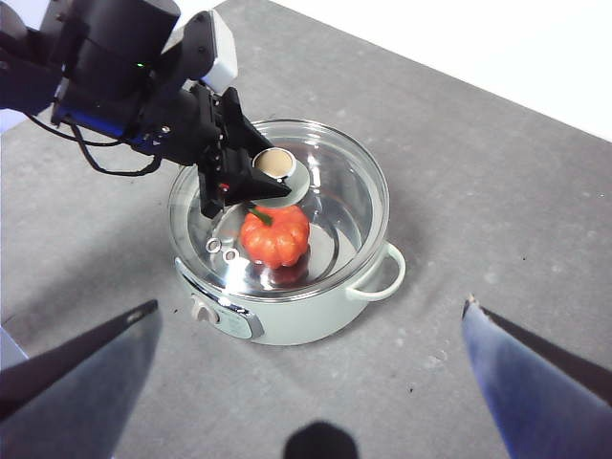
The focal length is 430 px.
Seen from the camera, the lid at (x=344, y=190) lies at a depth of 53.3 centimetres.
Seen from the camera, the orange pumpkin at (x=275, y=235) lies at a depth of 48.1 centimetres.
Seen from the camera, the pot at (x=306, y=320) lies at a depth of 44.2 centimetres.
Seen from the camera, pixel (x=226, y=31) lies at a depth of 31.4 centimetres.
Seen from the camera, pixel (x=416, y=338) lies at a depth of 51.8 centimetres.
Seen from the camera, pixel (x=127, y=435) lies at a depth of 46.3 centimetres.
